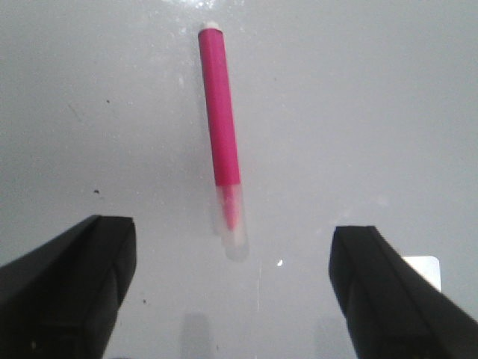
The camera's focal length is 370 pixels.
### How long is the pink pen at x=211, y=40 please? Use cm.
13.9

### Find the depth of the pink pen at x=211, y=40. Use cm.
21.9

